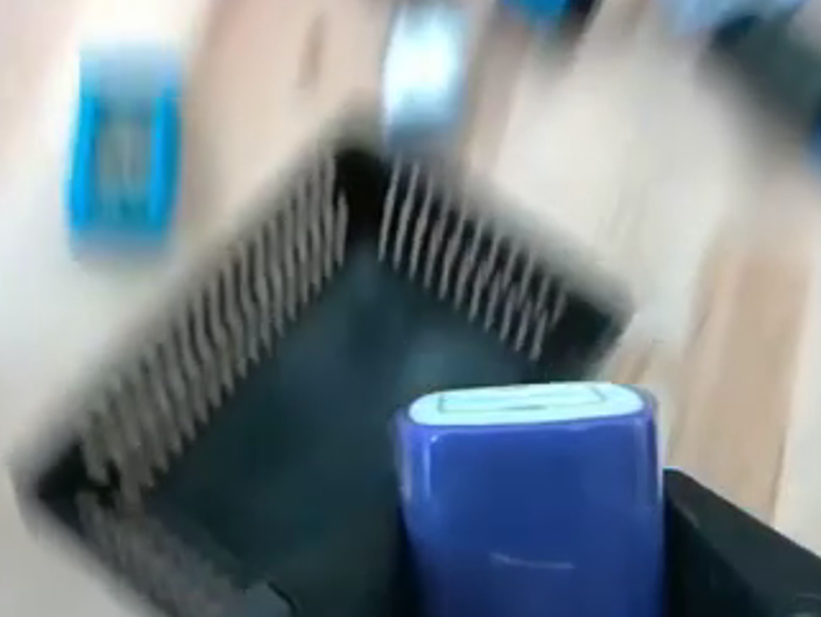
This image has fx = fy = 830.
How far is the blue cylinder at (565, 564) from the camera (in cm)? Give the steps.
True size ≈ 2.5 cm
Endpoints: (416, 574), (664, 558)
Size in the image = sqrt((664 - 416)^2 + (574 - 558)^2) = 249 px
Depth = focal length * true size / size in the image = 830 * 2.5 / 249 = 8.3 cm
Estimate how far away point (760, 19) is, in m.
0.355
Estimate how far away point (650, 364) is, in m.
0.317
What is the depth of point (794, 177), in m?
0.347
